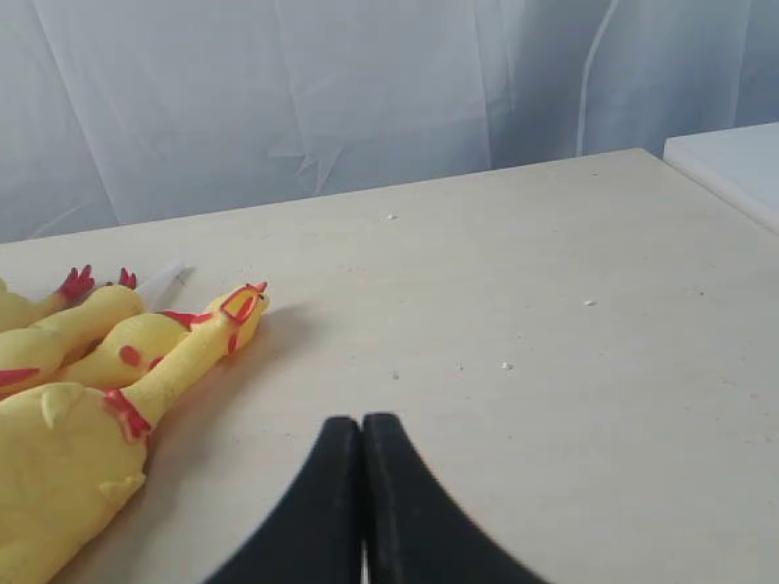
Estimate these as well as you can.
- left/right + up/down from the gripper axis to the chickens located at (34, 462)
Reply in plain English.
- You'd move 15.1 cm left and 11.0 cm down.
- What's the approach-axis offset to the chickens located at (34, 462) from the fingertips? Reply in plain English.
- Roughly 16.2 cm.
